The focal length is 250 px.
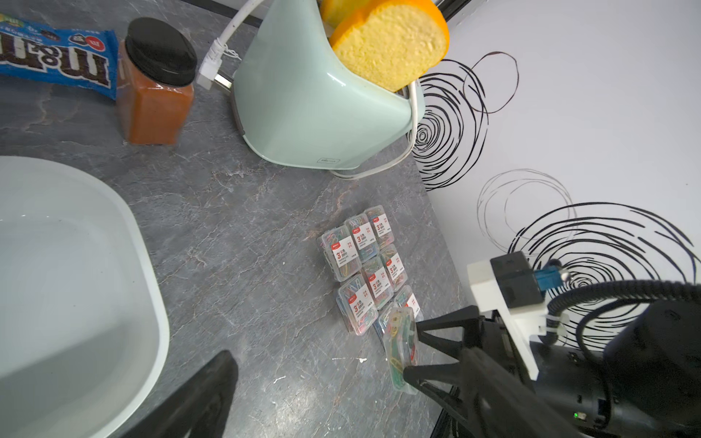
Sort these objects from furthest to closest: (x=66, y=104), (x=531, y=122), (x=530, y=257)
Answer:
(x=530, y=257)
(x=531, y=122)
(x=66, y=104)

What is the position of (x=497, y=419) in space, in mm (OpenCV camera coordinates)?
(46, 57, 75)

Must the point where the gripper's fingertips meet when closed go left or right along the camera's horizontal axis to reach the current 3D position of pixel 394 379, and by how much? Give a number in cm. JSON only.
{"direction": "right", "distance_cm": 4.7}

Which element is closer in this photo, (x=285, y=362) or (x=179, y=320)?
(x=179, y=320)

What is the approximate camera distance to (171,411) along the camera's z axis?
0.210 feet

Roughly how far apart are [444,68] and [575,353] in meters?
0.643

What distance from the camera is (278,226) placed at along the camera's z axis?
32.6 cm

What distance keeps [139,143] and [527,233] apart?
737 mm

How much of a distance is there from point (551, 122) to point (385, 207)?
15.81 inches

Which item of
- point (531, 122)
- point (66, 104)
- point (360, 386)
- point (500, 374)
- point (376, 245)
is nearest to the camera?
point (500, 374)

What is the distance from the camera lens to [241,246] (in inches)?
11.28

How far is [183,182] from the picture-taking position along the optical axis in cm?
26.3

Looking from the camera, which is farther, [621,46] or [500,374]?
[621,46]

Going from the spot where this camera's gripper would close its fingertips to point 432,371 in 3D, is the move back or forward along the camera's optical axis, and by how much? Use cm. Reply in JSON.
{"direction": "forward", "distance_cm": 13.0}

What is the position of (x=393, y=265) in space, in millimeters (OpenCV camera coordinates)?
(82, 73, 436)

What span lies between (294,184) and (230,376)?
29.7 centimetres

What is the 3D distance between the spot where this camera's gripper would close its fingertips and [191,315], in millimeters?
209

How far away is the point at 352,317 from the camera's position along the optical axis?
1.133 feet

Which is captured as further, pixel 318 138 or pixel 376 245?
pixel 376 245

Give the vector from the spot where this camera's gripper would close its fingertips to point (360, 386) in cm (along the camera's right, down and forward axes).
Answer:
(1.7, 16.9, 25.3)

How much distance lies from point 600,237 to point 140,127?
30.88 inches

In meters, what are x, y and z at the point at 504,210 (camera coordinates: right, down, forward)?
(0.393, -0.027, 0.614)

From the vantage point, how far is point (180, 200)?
0.255 meters

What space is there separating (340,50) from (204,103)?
0.184 meters

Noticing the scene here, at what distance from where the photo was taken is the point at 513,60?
1.795ft

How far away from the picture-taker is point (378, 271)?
40.3 cm

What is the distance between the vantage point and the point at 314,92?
0.240m
